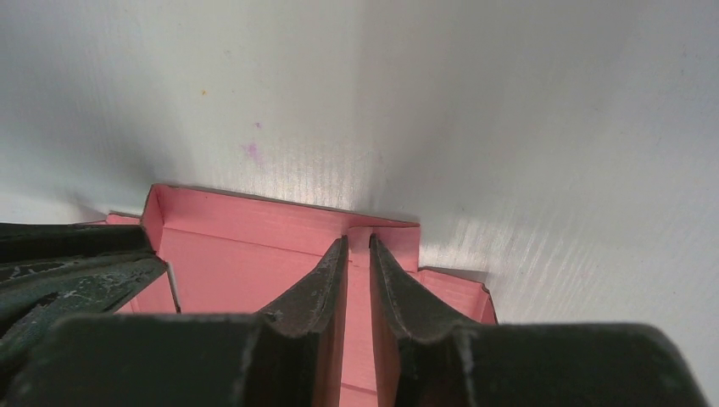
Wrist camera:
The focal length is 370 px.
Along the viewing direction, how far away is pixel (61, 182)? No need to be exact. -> 17 cm
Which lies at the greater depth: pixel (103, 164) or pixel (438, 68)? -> pixel (103, 164)
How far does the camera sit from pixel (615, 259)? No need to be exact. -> 13 cm
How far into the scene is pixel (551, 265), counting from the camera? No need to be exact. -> 14 cm
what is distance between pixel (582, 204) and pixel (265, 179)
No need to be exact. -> 12 cm
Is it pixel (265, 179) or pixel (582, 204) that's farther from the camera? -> pixel (265, 179)
